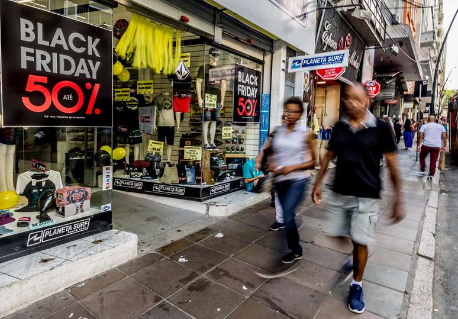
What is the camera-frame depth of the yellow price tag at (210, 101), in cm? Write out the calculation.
Opposite edges: (210, 94), (210, 108)
Real size across the line of sight: about 30.2 cm
Size in pixels = 108 - 94 = 14 px
Focal length: about 300 px
Distance = focal length * real size / size in pixels = 300 * 30.2 / 14 = 647.1 cm
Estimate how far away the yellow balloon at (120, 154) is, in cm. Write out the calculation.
Opposite edges: (112, 153), (126, 153)
Real size across the line of sight: about 32.8 cm
Size in pixels = 126 - 112 = 14 px
Distance = focal length * real size / size in pixels = 300 * 32.8 / 14 = 702.9 cm
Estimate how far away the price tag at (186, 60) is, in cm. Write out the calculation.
Opposite edges: (188, 52), (188, 67)
Real size across the line of sight: about 29.8 cm
Size in pixels = 67 - 52 = 15 px
Distance = focal length * real size / size in pixels = 300 * 29.8 / 15 = 596.0 cm
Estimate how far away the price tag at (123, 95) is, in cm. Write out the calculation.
Opposite edges: (114, 94), (130, 94)
Real size across the line of sight: about 36.6 cm
Size in pixels = 130 - 114 = 16 px
Distance = focal length * real size / size in pixels = 300 * 36.6 / 16 = 686.2 cm
